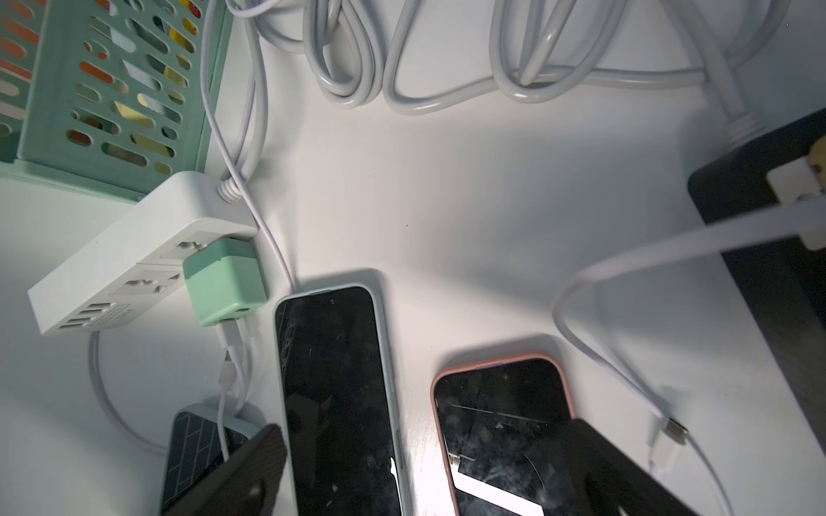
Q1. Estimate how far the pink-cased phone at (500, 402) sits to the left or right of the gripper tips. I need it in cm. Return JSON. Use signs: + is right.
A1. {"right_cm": 4.6}

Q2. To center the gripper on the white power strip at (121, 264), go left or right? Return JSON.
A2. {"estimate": "left"}

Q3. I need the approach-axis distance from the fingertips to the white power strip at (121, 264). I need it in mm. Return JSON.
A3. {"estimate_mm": 98}

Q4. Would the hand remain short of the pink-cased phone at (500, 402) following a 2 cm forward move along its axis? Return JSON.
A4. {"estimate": true}

